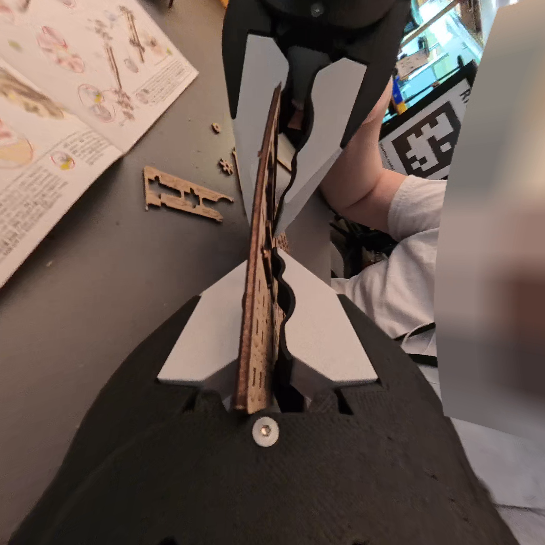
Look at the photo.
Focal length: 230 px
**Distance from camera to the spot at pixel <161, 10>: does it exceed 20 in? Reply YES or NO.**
NO.

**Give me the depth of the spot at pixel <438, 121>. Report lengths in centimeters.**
62.6 cm.

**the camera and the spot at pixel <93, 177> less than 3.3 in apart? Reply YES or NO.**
NO.

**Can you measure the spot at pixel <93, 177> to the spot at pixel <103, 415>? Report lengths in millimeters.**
122 mm.

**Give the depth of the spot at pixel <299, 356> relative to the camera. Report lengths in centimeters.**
7.0 cm.

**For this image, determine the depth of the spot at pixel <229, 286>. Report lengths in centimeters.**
10.1 cm.

